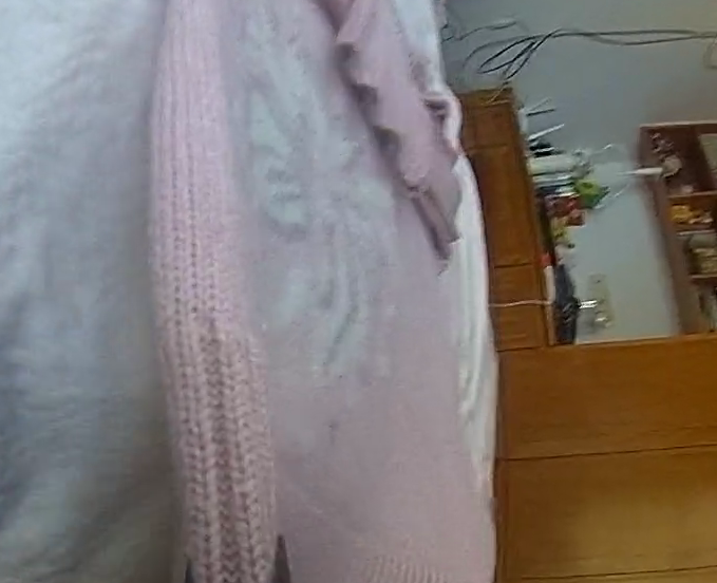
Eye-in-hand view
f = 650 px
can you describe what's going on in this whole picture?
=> a pale pink knit garment with a ribbed sleeve and a scalloped or ruffled edge is spread out on white fabric. the view looks turned on its side, with wooden furniture, a cluster of small items and some loose cables against a pale wall in the background.
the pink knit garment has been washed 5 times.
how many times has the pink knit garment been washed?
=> it's been washed 5 times.
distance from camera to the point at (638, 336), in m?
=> 2.640 meters
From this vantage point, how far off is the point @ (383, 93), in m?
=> 0.396 meters
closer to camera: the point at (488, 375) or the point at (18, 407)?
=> the point at (18, 407)
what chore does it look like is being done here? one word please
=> folding
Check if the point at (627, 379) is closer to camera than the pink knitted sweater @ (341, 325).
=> no
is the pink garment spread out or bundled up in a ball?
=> it's mostly spread out flat on the white fabric.
